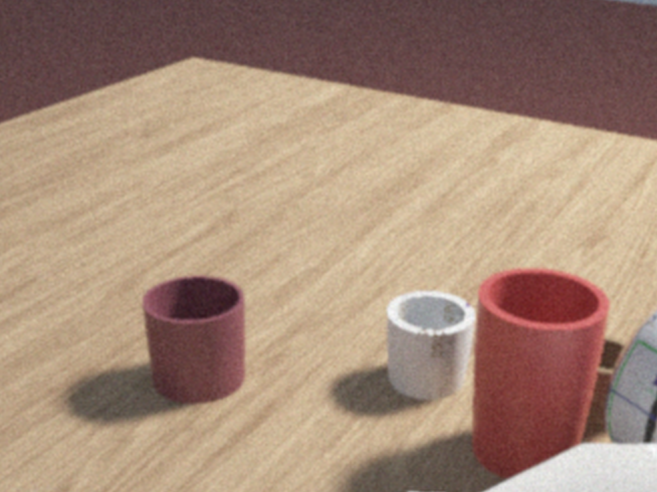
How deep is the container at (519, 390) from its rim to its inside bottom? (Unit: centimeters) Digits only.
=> 7.3
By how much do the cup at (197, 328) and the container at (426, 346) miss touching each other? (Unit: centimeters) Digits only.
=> 6.8
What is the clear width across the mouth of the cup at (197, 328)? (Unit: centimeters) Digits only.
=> 4.3
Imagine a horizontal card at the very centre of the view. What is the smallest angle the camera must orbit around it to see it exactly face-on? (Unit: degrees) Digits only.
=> 65
